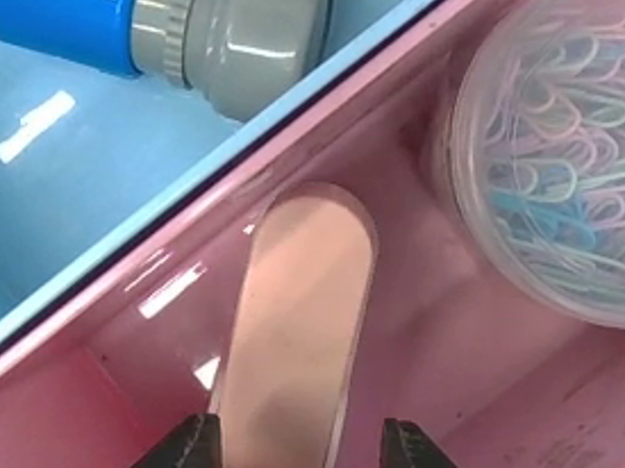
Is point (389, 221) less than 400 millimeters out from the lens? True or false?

true

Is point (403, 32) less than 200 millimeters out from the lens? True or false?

true

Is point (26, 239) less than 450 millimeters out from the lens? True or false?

true

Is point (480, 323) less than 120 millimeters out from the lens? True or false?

false

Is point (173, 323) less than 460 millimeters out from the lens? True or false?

true

